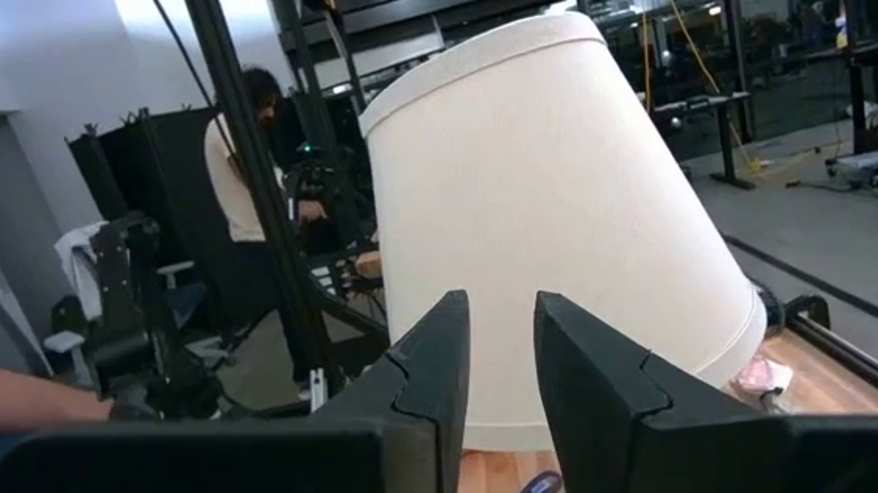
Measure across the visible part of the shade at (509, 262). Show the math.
Real size ≈ 19.7 cm
Opposite edges: (392, 333), (675, 162)
Size in pixels = √((675 - 392)² + (333 - 162)²) = 331 px
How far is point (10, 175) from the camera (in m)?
4.095
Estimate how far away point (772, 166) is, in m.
4.685
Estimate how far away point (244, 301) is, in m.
3.806
